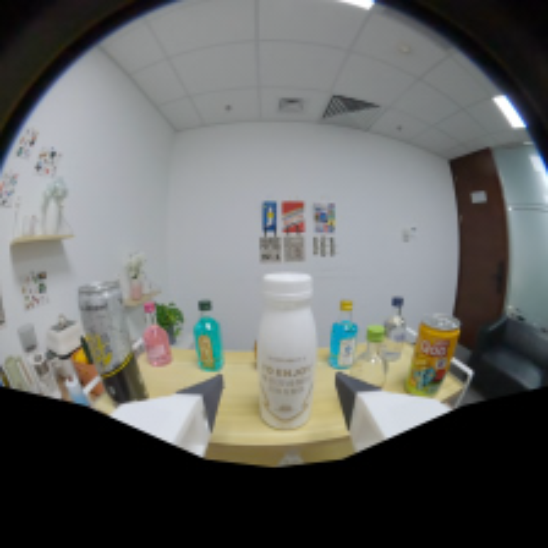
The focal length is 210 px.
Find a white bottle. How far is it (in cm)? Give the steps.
Location: (287, 343)
Edge pixels: (258, 352), (314, 352)
Apparent size = 314 - 258 = 56 px
Physical size ≈ 4.5 cm
Depth = focal length × physical size / apparent size = 210 × 4.5 / 56 = 16.9 cm
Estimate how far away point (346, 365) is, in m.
0.272
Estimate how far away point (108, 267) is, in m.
1.040
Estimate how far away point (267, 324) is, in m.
0.163
